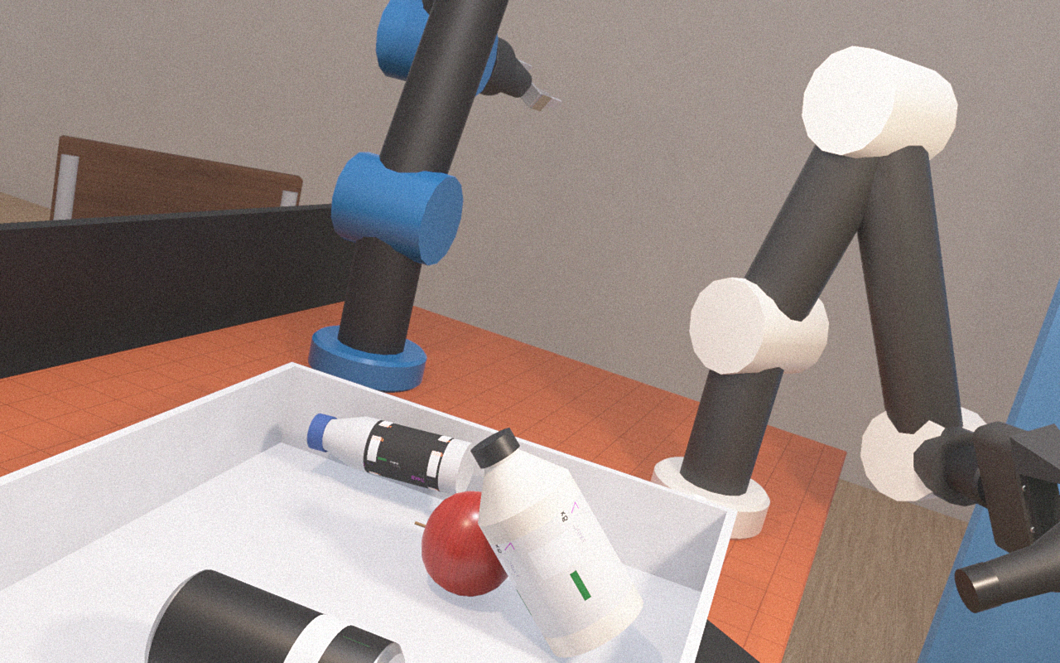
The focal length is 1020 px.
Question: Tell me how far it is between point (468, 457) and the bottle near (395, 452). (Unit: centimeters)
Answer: 5.8 centimeters

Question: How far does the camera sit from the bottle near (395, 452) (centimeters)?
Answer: 80.4 centimeters

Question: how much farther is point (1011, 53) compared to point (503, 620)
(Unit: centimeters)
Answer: 259.2 centimeters

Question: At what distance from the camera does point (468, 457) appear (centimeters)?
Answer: 81.1 centimeters

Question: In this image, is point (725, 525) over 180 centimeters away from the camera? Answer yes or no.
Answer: No

